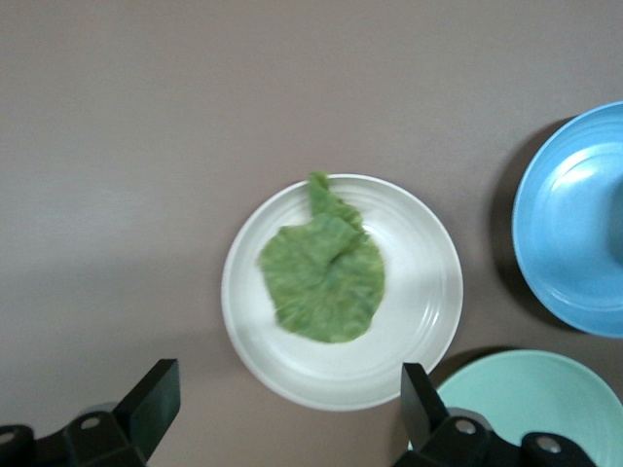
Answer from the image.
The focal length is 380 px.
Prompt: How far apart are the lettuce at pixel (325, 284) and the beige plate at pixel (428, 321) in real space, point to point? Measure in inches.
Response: Roughly 3.7 inches

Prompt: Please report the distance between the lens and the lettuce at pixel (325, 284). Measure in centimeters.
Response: Roughly 32.0 centimeters

